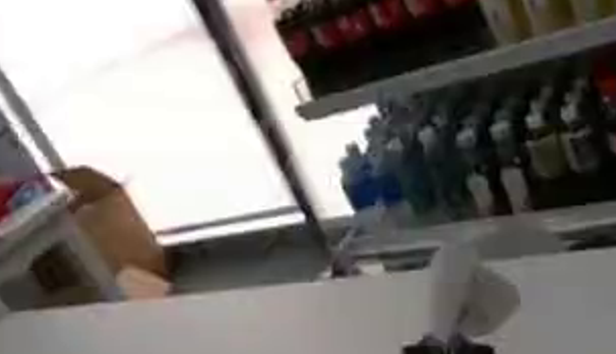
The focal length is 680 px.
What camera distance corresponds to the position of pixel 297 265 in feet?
8.005

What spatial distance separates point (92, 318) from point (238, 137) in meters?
1.809

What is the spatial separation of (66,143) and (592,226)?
2.500m

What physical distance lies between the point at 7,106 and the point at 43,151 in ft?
0.776

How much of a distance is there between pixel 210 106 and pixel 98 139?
69.4 centimetres

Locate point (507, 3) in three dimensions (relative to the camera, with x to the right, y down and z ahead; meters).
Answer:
(0.335, -0.293, 1.110)

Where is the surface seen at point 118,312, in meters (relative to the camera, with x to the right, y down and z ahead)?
(-0.181, 0.133, 0.696)

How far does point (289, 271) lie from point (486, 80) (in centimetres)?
124.5

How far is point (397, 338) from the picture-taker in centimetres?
42.4

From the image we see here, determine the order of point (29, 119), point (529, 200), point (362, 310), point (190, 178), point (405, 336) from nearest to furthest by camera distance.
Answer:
point (405, 336)
point (362, 310)
point (529, 200)
point (190, 178)
point (29, 119)

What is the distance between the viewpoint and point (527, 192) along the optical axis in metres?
1.238

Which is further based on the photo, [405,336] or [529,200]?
[529,200]

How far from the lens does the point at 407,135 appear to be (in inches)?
54.27

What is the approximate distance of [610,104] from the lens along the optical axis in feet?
3.509

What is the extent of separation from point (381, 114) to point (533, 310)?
1.270m

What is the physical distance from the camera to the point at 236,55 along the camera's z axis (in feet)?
7.293

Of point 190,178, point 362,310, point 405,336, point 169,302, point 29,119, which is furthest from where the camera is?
point 29,119

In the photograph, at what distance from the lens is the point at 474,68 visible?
1.172m

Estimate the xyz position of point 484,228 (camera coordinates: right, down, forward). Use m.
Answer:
(0.348, 0.101, 1.290)

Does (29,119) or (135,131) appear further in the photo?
(29,119)

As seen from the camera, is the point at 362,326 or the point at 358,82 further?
the point at 358,82

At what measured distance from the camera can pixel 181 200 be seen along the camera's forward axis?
287.9 centimetres

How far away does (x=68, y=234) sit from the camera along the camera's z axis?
1.412m
